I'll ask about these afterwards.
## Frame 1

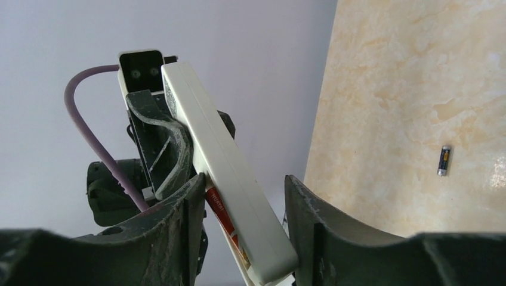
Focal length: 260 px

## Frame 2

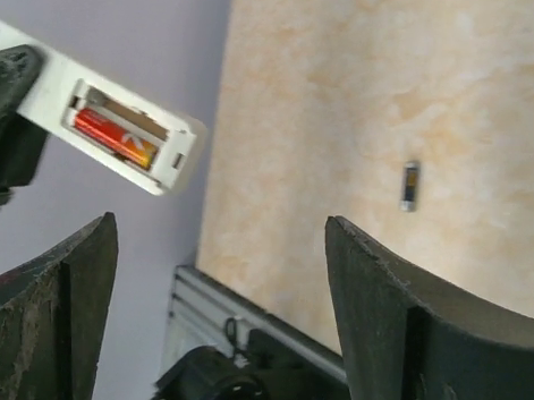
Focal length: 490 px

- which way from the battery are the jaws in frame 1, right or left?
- Left.
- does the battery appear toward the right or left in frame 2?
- Left.
